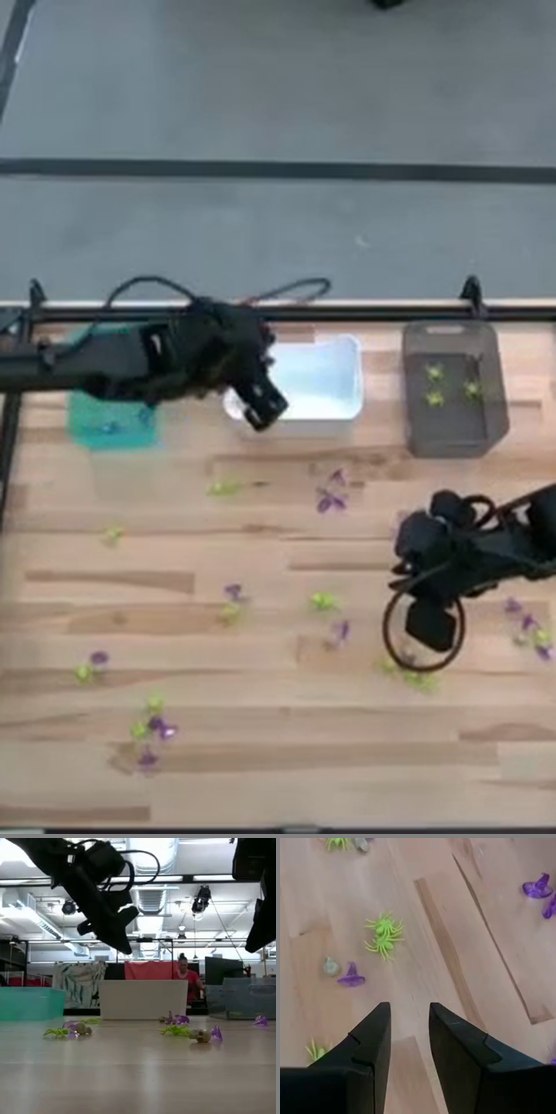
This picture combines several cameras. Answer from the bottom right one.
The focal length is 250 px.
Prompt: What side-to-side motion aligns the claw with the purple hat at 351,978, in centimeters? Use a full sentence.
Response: Measured sideways from the fingers, the position of the purple hat at 351,978 is 4.5 cm to the left.

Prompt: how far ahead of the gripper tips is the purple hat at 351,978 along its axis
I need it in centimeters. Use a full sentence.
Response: To be level with the purple hat at 351,978, the gripper must still advance 10.8 cm.

